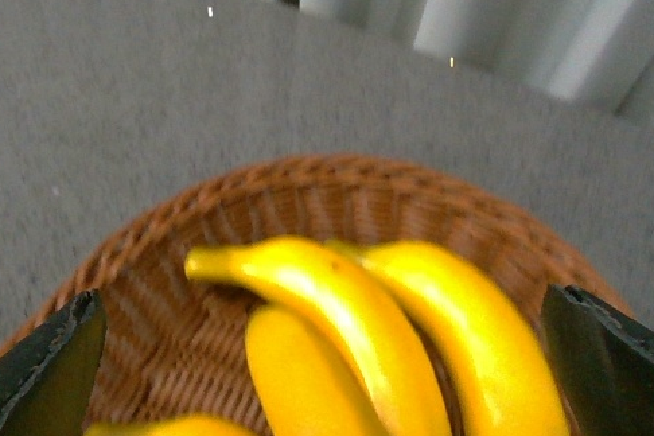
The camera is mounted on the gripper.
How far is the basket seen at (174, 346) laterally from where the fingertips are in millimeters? 53 to the left
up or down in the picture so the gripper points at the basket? down
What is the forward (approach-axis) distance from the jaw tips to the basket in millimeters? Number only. 113
